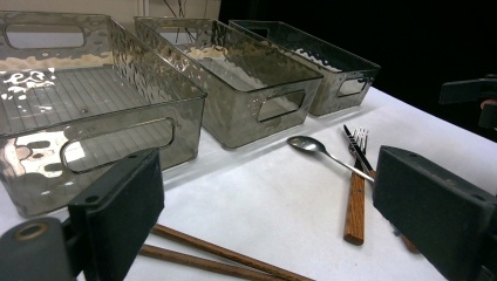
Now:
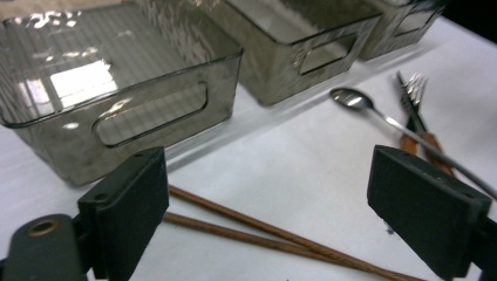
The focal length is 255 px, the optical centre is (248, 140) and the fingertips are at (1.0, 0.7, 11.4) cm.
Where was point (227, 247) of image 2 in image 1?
[185, 275]
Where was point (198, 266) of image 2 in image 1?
out of view
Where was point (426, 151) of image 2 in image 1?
[372, 186]
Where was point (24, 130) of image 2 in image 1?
out of view
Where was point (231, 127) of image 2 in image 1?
[196, 166]
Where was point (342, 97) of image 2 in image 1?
[299, 143]
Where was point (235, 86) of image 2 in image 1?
[199, 128]
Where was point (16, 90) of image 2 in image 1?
out of view
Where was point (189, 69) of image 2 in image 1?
[157, 105]
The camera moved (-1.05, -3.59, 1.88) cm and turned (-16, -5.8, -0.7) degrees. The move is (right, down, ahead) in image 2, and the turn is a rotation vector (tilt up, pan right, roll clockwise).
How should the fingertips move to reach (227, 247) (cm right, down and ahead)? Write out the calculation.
In image 1: (185, 275)
Lens distortion: small
With the camera's turn undone = (185, 275) rotated by (16, 5.8, 0.7) degrees = (216, 192)
Disparity in y = 192 − 247 = -55 px
Pixels from centre = 192 − 140 = 52 px
Depth = (focal length × move down − pixels from centre × move ahead) / disparity = (255 × (-3.59) − 52 × 1.88) / (-55) = (-915.45 − 97.76) / (-55) = -1013.21 / (-55) = 18.4 cm
Right of the camera = (x − centre x) × depth / focal length = (227 − 248) × 18.4 / 255 = -1.5 cm
Down from the camera = (y − centre y) × depth / focal length = (247 − 140) × 18.4 / 255 = 7.7 cm
From the fingertips = (right, down, depth) − fingertips = (-1.5, 7.7, 18.4) − (1.0, 0.7, 11.4) = (-2.5, 7.0, 7.0) cm
Is that point where the fingertips would close? no
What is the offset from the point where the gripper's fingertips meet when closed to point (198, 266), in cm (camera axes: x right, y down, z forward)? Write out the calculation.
In image 1: out of view, so can't triangulate
Depth ≈ 17.1 cm
Right of the camera = (x − centre x) × depth / focal length = (198 − 248) × 17.1 / 255 = -3.4 cm
Down from the camera = (y − centre y) × depth / focal length = (266 − 140) × 17.1 / 255 = 8.4 cm
From the fingertips = (right, down, depth) − fingertips = (-3.4, 8.4, 17.1) − (1.0, 0.7, 11.4) = (-4.4, 7.7, 5.7) cm
Is that point where the fingertips would close? no
